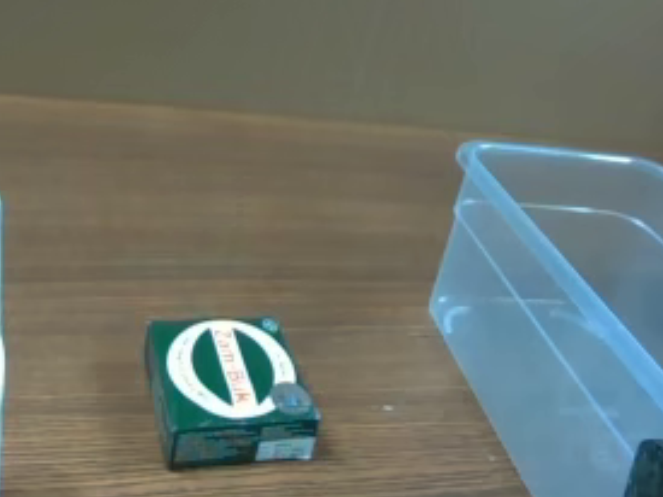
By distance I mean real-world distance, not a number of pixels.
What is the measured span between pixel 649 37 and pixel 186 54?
397 mm

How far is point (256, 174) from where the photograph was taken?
0.542 meters

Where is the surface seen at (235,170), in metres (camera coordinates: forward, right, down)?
(0.542, -0.068, -0.055)

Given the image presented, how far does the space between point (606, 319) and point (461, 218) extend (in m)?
0.126

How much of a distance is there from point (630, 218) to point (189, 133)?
30.6 cm

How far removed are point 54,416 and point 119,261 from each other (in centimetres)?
11.9

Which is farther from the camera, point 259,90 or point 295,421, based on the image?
point 259,90

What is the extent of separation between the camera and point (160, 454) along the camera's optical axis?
0.319 m

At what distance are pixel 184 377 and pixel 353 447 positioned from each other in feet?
0.263

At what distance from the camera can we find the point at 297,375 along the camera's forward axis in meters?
0.344

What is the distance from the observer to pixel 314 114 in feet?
2.115

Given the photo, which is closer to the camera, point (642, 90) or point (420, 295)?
point (420, 295)

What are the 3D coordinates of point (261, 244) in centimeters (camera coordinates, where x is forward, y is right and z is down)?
(46.8, -4.3, -0.2)

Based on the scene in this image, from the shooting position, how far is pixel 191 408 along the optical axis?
31.5 centimetres

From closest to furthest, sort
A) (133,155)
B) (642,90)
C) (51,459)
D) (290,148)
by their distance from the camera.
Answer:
(51,459) < (133,155) < (290,148) < (642,90)

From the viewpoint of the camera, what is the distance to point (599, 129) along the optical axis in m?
0.730

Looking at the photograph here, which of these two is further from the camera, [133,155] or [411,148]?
[411,148]

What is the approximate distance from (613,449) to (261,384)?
5.38 inches

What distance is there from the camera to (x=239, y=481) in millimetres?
318

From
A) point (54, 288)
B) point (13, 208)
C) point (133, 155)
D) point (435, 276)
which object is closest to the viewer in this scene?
point (54, 288)

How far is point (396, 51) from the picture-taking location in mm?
632

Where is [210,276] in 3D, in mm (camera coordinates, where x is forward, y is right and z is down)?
(431, -67, 15)

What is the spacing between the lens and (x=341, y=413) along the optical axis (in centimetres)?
36.4
